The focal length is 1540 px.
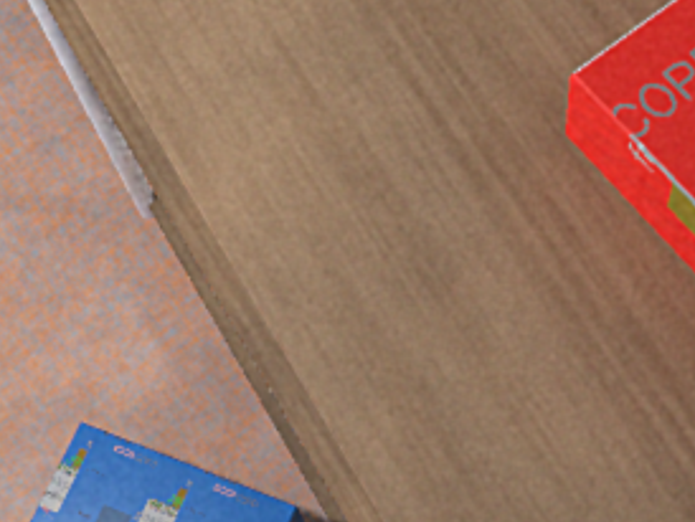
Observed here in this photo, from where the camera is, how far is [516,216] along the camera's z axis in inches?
15.65

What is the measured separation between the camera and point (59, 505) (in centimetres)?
82.3

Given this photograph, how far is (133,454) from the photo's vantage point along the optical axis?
83.0 centimetres

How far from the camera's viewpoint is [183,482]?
2.696 feet

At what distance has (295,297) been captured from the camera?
15.53 inches
